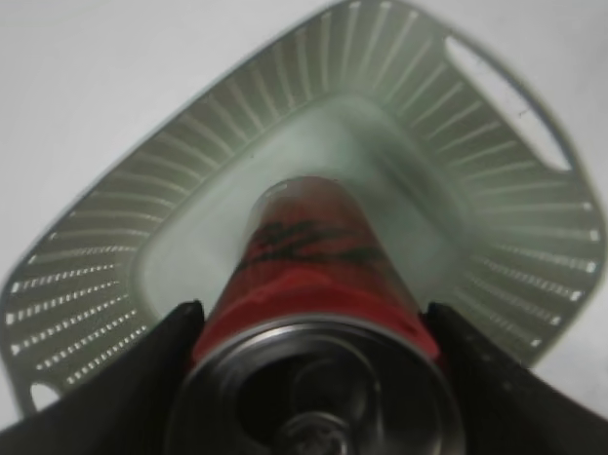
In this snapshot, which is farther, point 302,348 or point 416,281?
point 416,281

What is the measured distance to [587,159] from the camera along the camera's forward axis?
258mm

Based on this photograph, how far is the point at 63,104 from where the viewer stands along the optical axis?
0.849 ft

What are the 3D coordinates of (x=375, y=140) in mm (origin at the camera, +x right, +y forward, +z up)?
(38, 254, 46)

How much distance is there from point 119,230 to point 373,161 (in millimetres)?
131

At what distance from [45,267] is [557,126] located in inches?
9.97

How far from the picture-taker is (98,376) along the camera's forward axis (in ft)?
0.28

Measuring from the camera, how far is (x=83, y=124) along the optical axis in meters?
0.26

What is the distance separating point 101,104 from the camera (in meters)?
0.26

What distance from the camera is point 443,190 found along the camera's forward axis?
0.833ft

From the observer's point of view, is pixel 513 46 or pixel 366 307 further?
pixel 513 46

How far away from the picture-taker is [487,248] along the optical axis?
25.0cm

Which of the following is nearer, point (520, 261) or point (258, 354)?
point (258, 354)

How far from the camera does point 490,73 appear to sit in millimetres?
252

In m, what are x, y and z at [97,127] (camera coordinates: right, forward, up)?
(-0.112, 0.259, 0.054)

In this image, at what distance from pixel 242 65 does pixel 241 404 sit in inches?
4.86

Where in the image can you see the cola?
(308,258)

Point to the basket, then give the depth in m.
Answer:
(497, 179), 0.219 m

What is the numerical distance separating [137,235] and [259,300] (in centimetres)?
16.4
